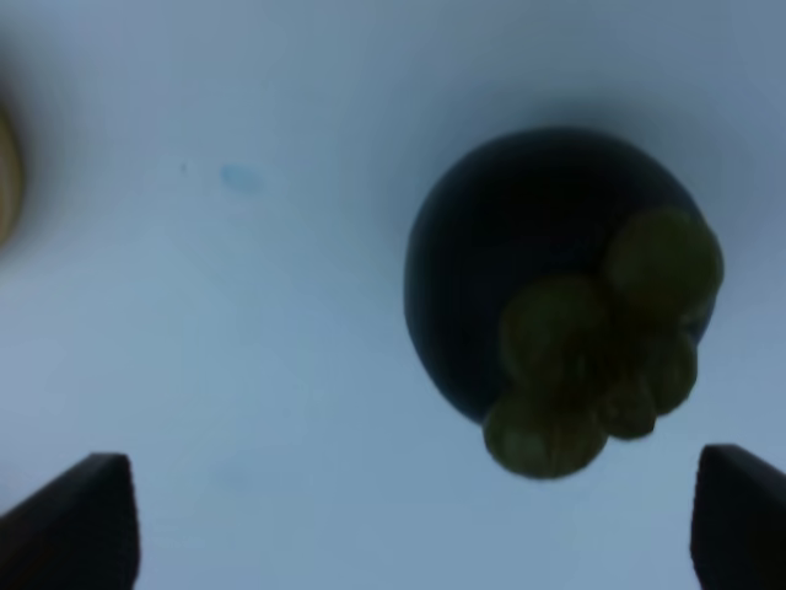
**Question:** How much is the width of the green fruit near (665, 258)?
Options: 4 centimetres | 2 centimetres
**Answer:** 2 centimetres

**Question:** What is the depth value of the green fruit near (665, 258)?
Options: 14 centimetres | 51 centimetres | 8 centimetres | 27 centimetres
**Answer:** 14 centimetres

